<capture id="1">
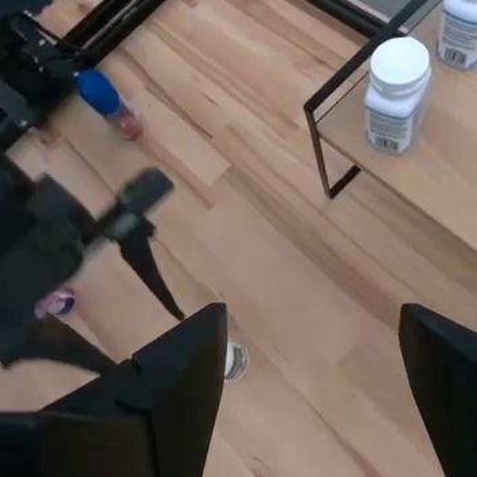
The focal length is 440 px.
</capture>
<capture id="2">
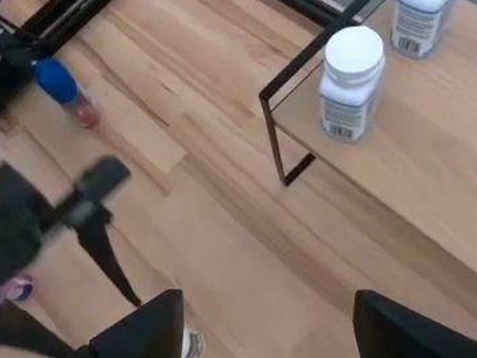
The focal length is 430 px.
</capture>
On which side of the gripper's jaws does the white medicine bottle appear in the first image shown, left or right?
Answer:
right
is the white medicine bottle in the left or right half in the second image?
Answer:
right
